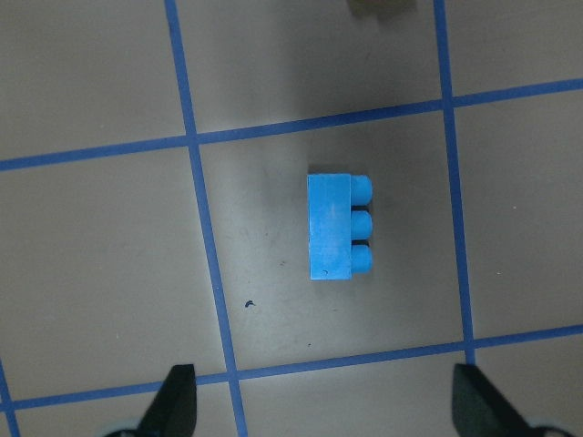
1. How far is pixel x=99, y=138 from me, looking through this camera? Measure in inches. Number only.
15.4
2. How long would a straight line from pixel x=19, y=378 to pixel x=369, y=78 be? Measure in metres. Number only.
0.452
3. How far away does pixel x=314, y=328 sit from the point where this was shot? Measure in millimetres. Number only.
419
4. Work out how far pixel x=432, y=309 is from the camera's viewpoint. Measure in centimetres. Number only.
41.7
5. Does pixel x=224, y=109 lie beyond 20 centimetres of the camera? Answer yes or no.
Yes
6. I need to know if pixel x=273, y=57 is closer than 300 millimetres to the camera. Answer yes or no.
No
